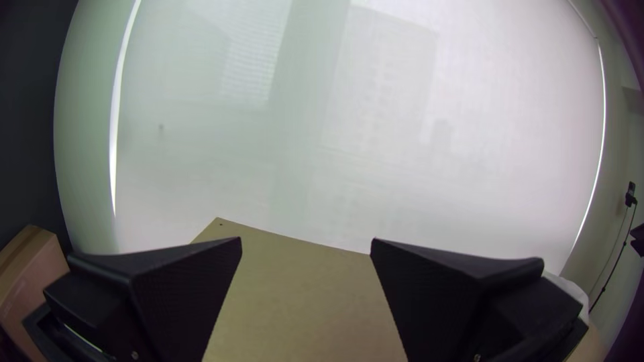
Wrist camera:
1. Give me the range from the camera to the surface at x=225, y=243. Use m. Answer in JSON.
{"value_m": 0.087}
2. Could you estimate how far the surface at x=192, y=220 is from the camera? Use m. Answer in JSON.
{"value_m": 0.537}
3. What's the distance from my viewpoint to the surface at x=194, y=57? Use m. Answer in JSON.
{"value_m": 0.433}
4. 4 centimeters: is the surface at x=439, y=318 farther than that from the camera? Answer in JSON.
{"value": true}
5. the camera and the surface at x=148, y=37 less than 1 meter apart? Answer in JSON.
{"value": true}
